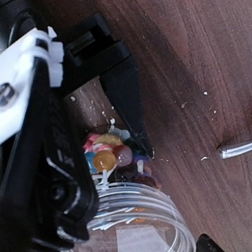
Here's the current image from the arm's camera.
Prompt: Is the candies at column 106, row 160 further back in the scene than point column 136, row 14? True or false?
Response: false

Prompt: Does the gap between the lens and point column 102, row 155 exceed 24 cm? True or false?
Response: false

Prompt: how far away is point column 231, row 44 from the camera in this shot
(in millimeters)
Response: 190 mm

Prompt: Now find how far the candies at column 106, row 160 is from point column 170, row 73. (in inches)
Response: 4.0 in

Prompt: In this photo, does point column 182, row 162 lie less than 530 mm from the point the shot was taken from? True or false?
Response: true

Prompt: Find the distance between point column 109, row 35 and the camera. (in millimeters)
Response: 106 mm

